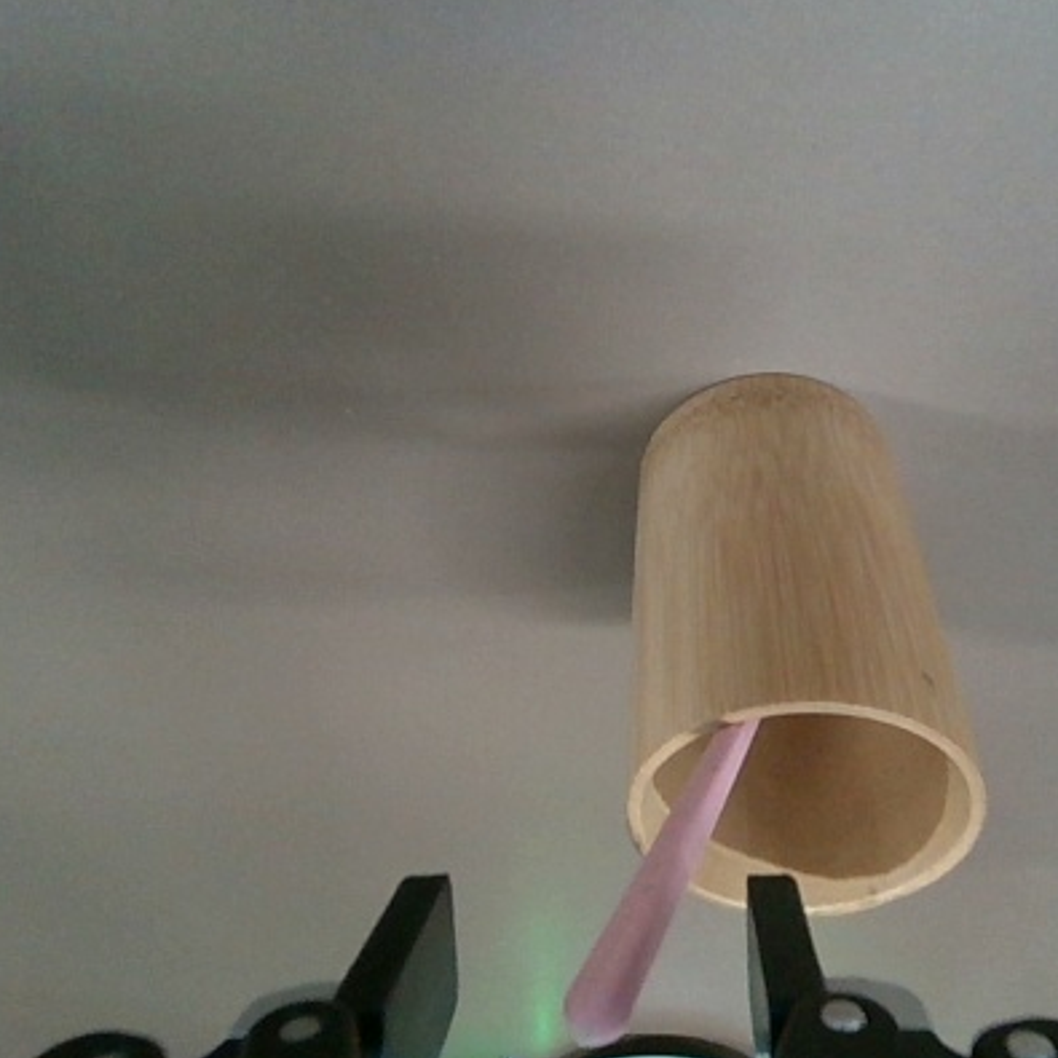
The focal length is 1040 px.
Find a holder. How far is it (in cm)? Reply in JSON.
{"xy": [791, 620], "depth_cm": 22.4}
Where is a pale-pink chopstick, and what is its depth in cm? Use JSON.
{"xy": [644, 912], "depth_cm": 15.3}
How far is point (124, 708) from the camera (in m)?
0.399
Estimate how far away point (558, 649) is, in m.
0.375
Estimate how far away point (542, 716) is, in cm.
40.0
